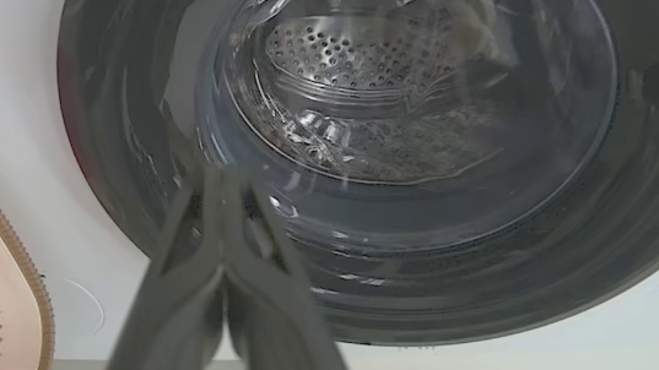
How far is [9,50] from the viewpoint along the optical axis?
427 millimetres

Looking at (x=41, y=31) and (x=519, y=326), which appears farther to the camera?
(x=519, y=326)

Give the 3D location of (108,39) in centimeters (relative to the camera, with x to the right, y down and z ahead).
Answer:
(-15.6, -10.1, 39.7)

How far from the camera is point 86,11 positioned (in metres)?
0.381

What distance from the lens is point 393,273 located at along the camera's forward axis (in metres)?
0.559

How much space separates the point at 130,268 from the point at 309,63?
0.933 feet

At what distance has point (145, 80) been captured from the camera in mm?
427

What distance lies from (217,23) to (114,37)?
7.4 cm

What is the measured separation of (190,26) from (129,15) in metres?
0.044

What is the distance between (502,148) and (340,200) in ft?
0.470

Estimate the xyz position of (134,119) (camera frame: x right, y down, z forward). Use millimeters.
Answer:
(-152, -49, 446)

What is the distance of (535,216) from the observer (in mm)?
525

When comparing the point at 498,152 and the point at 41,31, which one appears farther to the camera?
the point at 498,152

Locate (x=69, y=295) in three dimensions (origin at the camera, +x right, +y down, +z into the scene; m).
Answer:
(-0.281, 0.122, 0.632)

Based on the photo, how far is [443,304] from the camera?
1.871ft

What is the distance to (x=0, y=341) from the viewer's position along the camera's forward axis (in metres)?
0.525

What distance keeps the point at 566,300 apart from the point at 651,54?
0.232 metres

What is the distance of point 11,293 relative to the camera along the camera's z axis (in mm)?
516

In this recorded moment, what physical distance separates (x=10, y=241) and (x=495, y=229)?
1.348 ft

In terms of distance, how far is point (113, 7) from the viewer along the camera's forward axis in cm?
38.0
